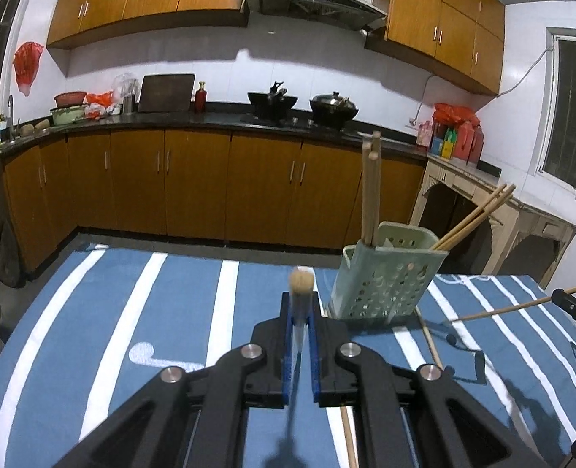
(1) Can you measure the green perforated utensil holder at 381,295 to pixel 149,370 (inches)? Answer in JSON.
Solution: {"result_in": 12.1}
(2) Can you measure pixel 223,96 to pixel 254,152 (inches)? Answer in JSON.
Solution: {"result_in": 28.1}
(3) Can you measure pixel 201,26 to pixel 395,207 (inches)? Answer in JSON.
Solution: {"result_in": 75.9}
(4) Can you measure pixel 510,287 to pixel 411,320 (inches)? Answer in JSON.
Solution: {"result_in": 16.7}
(5) How do pixel 201,26 and pixel 149,370 compare, which is closer to the camera? Answer in JSON.
Solution: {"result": "pixel 149,370"}
(6) What's the distance to the green perforated utensil holder at 381,295 from the camera position (inches)? Answer in JSON.
Solution: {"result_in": 12.6}
